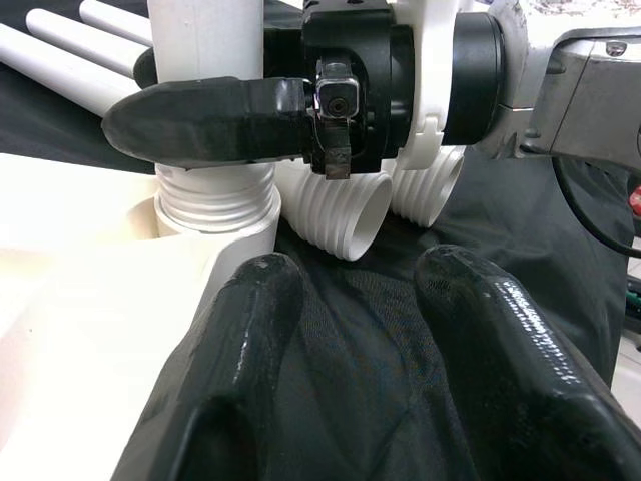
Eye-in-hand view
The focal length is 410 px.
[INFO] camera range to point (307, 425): 151 millimeters
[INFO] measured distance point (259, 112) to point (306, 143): 17 millimeters
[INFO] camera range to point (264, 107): 117 millimeters
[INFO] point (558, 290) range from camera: 254 millimeters
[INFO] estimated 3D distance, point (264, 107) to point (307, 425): 112 millimeters
